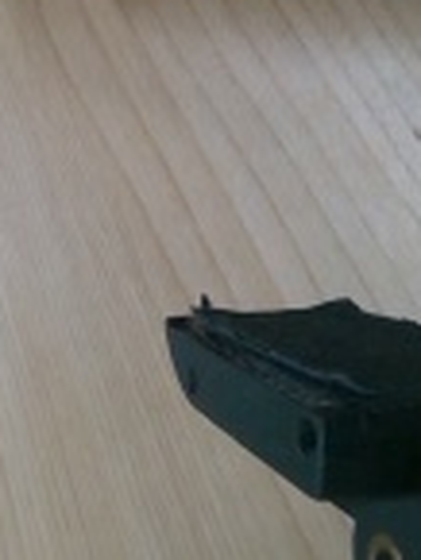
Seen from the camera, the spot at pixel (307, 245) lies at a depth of 18.4 cm.
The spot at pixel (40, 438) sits 22.6 cm from the camera.
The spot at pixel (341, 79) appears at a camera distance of 18.0 cm.
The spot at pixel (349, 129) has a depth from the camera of 17.9 cm.
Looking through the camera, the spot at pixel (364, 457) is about 7.1 cm away.
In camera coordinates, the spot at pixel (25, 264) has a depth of 23.1 cm.
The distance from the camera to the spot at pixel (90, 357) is 21.7 cm.
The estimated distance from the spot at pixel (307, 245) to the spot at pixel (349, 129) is 2.7 cm.
